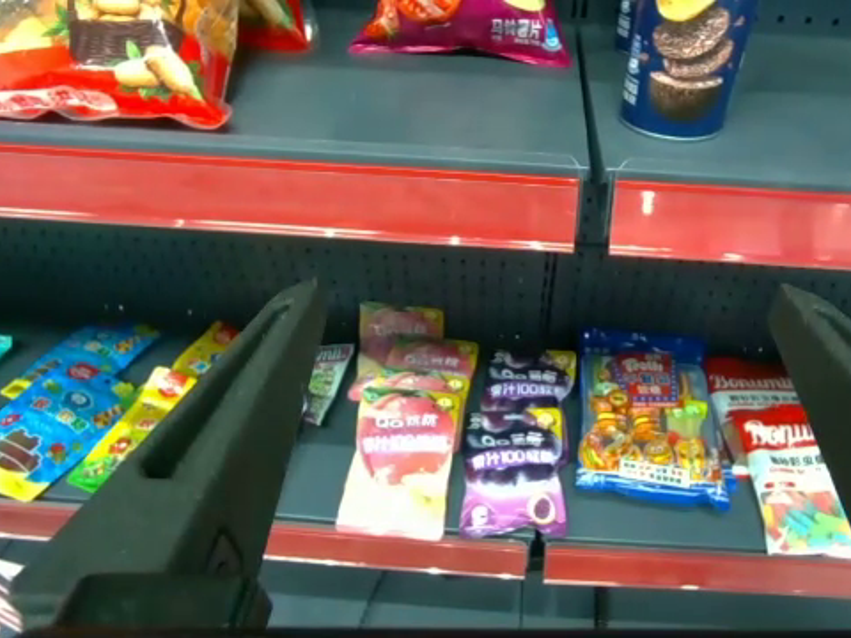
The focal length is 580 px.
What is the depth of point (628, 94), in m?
0.351
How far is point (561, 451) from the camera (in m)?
0.652
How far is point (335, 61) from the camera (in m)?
0.430
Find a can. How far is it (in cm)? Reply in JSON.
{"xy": [688, 32], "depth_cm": 30.7}
